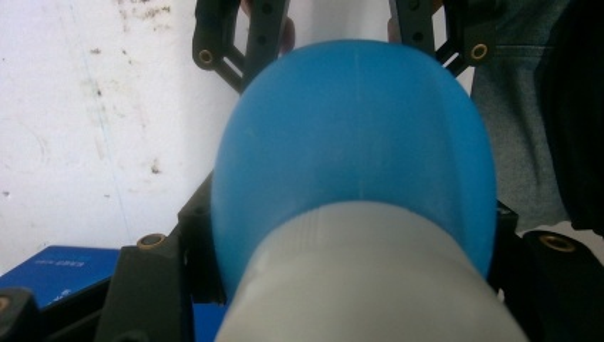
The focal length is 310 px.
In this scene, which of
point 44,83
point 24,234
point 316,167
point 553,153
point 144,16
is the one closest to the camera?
point 316,167

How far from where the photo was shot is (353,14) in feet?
0.716

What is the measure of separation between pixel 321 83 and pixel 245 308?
5.7 centimetres

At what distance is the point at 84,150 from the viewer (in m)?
0.269

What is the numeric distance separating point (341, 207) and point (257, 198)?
0.96 inches

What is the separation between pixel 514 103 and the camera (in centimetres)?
33.3

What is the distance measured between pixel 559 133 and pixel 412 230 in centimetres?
35.5

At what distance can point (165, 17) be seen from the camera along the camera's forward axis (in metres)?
0.227

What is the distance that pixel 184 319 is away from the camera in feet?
0.208

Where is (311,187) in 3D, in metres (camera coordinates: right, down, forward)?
(0.002, 0.004, 0.076)

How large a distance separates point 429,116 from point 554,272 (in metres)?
0.047

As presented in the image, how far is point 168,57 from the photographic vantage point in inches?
9.34

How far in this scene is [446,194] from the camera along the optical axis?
7.6 centimetres

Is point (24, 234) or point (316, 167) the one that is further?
point (24, 234)

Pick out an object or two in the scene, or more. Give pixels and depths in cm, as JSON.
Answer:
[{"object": "blue box", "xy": [57, 268], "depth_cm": 27.2}, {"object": "stained white mat", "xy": [91, 128], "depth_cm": 26.2}]

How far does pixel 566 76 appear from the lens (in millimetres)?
295

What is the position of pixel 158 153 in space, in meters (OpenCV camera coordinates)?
(-0.123, -0.016, 0.265)
